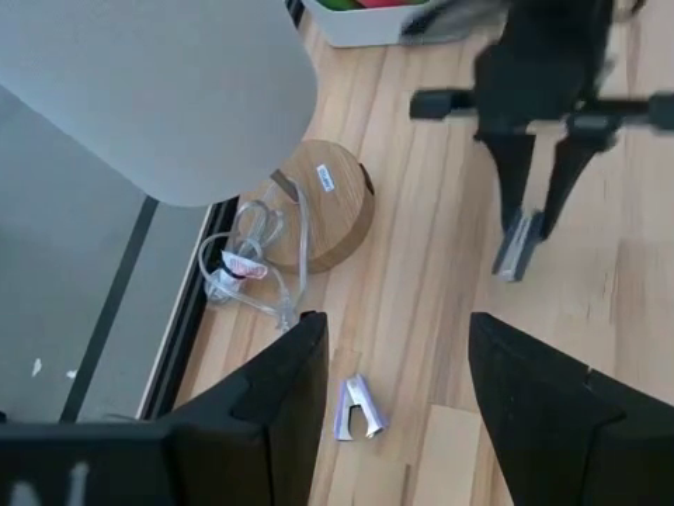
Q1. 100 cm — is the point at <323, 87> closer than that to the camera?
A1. yes

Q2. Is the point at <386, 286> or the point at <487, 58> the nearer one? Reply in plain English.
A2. Comparing the point at <386, 286> and the point at <487, 58>, the smaller distance from the camera belongs to the point at <487, 58>.

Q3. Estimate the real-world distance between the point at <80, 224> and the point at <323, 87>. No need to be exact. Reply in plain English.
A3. The straight-line distance between the point at <80, 224> and the point at <323, 87> is 174 cm.

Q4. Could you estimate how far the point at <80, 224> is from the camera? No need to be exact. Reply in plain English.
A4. The point at <80, 224> lies at roughly 194 cm from the camera.

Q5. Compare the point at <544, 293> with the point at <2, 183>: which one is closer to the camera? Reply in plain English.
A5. Depth-wise, of the point at <544, 293> and the point at <2, 183>, the nearer is the point at <544, 293>.

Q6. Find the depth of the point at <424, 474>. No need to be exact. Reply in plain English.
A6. The point at <424, 474> appears at a camera distance of 36 cm.

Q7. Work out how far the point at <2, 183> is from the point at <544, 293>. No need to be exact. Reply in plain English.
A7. The straight-line distance between the point at <2, 183> and the point at <544, 293> is 259 cm.

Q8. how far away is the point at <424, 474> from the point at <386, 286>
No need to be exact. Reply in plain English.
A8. Straight-line distance, the point at <386, 286> to the point at <424, 474>: 16 cm.

